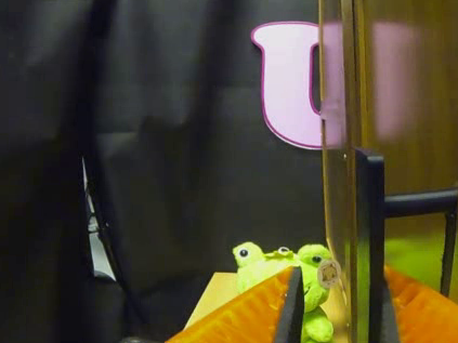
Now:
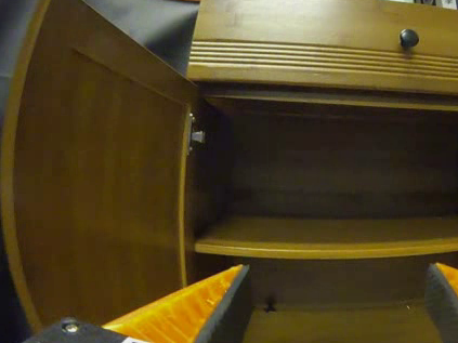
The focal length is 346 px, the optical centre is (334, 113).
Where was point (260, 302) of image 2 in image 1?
[367, 231]
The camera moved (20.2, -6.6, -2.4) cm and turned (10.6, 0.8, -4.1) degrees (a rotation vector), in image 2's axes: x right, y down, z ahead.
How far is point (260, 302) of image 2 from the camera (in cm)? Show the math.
Match in image 1: (367, 231)
Lens distortion: too large to triangulate
Depth ≈ 65.4 cm
